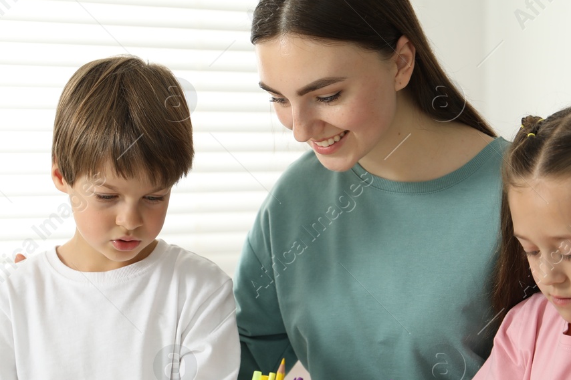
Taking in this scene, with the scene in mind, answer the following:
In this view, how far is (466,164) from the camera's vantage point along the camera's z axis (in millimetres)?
1424

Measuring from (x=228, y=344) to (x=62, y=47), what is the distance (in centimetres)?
148

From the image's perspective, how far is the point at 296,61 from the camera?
1.28 metres

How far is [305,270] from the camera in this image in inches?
58.4

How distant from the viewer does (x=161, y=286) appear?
4.31 ft

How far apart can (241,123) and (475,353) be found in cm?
157

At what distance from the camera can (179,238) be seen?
107 inches

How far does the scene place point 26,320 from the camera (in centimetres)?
128

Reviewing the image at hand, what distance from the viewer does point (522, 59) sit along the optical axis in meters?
3.30

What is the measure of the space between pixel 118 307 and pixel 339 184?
1.36 ft

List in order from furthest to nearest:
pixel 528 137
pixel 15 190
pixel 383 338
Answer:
pixel 15 190
pixel 383 338
pixel 528 137

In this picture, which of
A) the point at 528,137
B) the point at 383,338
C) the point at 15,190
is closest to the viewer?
the point at 528,137

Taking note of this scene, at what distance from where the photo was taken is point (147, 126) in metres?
1.28

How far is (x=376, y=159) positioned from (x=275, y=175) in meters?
1.41

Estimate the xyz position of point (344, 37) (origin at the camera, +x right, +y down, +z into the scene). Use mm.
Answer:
(81, -208, 1293)

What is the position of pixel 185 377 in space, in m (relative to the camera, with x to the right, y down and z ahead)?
(-0.13, 0.25, 1.26)

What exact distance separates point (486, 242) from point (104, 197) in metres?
0.55

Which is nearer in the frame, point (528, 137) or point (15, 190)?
point (528, 137)

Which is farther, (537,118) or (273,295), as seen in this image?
(273,295)

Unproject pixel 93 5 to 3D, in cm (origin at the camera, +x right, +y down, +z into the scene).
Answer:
(-52, -50, 260)

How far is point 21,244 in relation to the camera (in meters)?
2.44

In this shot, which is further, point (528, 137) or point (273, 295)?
point (273, 295)

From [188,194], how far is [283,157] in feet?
1.15
